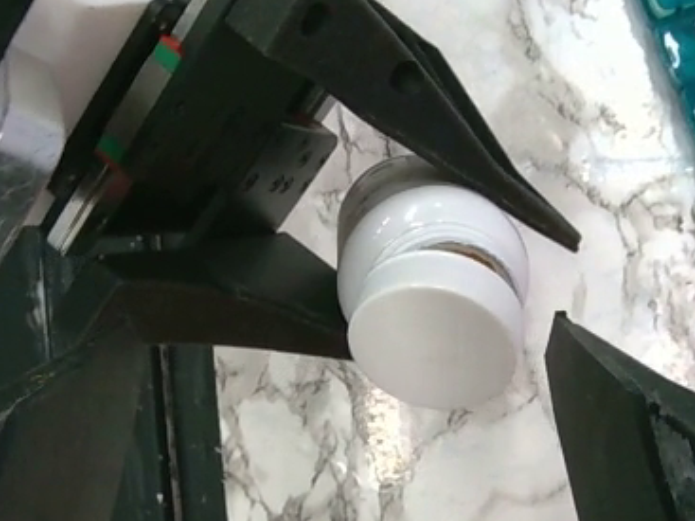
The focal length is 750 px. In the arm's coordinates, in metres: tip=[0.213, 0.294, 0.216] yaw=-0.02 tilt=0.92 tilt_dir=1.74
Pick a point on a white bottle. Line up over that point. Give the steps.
White bottle: at (432, 262)
Where the gripper would land: (367, 334)
Error right in the image ~ 0.016 m
Error up in the image ~ 0.016 m
Image right, in the arm's axes = (cos(yaw), sin(yaw)) = (cos(-0.02), sin(-0.02)) = (1.000, -0.020)
Image up, in the arm's axes = (-sin(yaw), cos(yaw)) = (0.020, 1.000)
Move = error right * image right + error up * image up = 0.016 * (1.000, -0.020) + 0.016 * (0.020, 1.000) = (0.016, 0.016) m
Target = tip + move = (0.213, 0.294) + (0.016, 0.016) = (0.229, 0.310) m
Distance to move = sqrt(0.016**2 + 0.016**2) = 0.023 m
Already lined up (within 0.02 m)? 0.023 >= 0.02, so no
